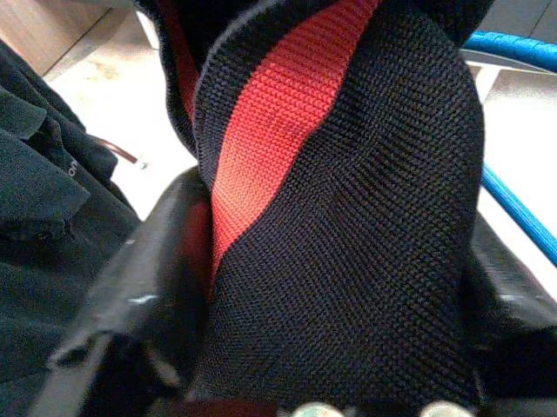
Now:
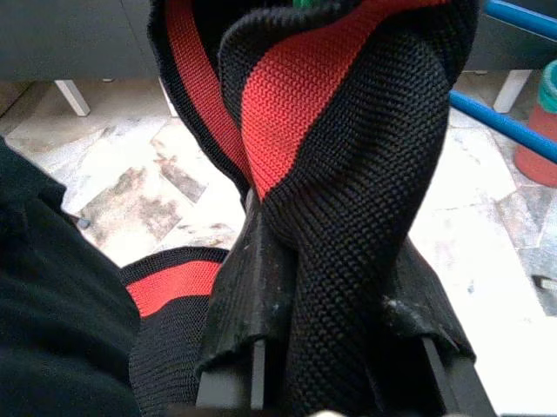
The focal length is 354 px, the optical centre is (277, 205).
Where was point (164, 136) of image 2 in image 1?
hidden
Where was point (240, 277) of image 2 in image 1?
on the gripper
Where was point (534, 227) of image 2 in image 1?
out of view
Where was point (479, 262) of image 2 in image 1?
hidden
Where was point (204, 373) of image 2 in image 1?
on the gripper
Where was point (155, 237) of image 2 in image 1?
hidden
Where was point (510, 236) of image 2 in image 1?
out of view
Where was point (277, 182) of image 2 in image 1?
moved
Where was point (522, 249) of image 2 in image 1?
out of view
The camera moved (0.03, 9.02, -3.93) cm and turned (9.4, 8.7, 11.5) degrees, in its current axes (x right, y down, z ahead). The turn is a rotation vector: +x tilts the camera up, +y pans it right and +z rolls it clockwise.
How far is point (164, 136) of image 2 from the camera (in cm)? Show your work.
In image 1: hidden, so can't triangulate
Depth by eye: about 126.6 cm
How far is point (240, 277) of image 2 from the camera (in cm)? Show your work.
In image 1: it moves with the camera, so can't triangulate
Depth by eye: about 6.2 cm
